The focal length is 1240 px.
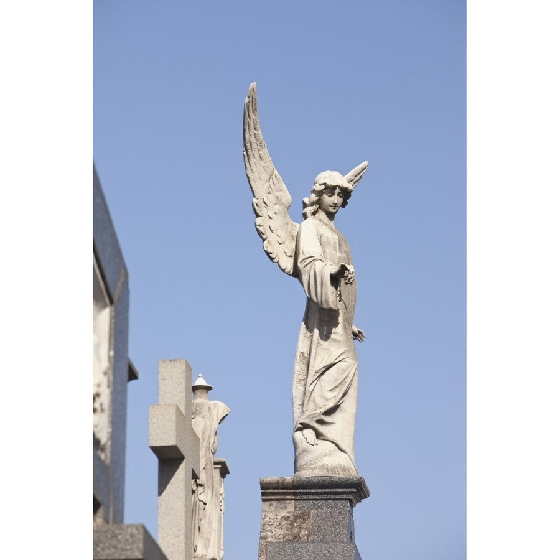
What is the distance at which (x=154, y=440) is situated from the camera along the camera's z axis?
625 centimetres

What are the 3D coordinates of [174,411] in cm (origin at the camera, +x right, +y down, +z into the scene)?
(-53, 66, 617)

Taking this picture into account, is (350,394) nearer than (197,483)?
No

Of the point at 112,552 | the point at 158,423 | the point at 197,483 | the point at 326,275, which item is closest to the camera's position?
the point at 112,552

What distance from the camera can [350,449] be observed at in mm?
9953

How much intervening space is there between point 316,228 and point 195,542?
294cm

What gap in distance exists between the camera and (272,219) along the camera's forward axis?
1064cm

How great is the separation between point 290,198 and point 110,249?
276 inches

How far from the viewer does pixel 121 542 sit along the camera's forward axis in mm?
3525

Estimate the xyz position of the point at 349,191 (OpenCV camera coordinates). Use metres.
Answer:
(0.59, -0.76, 10.61)

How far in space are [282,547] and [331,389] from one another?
4.91 feet

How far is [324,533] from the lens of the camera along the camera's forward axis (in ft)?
30.8

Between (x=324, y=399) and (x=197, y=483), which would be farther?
(x=324, y=399)

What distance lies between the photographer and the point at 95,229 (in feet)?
12.1

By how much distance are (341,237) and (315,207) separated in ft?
1.11

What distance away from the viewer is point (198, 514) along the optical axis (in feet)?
28.1

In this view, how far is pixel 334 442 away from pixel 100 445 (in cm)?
633

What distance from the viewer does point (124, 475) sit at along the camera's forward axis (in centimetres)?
396

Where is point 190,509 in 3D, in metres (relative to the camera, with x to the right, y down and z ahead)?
(-0.50, 1.29, 6.93)

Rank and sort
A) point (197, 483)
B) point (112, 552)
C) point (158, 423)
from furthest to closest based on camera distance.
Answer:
point (197, 483), point (158, 423), point (112, 552)

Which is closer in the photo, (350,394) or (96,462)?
(96,462)

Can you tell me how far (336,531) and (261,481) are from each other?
74 centimetres

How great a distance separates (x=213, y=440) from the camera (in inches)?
420
